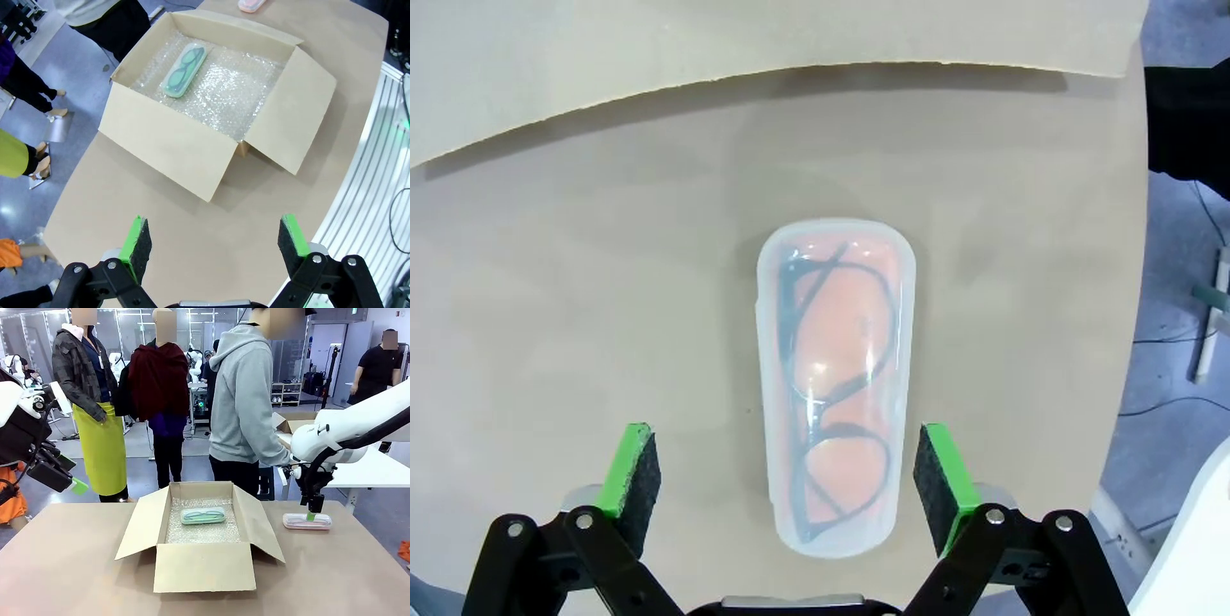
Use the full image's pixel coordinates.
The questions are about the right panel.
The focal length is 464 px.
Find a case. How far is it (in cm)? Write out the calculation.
Pixel: (839, 383)
Edges: (761, 388), (908, 388)
Span in pixels = 908 - 761 = 147 px
Real span ~ 6.9 cm
Distance from the camera = focal length * real span / span in pixels = 464 * 6.9 / 147 = 21.8 cm
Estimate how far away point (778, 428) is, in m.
0.222
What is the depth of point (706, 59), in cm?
13.5
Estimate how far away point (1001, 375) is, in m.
0.220
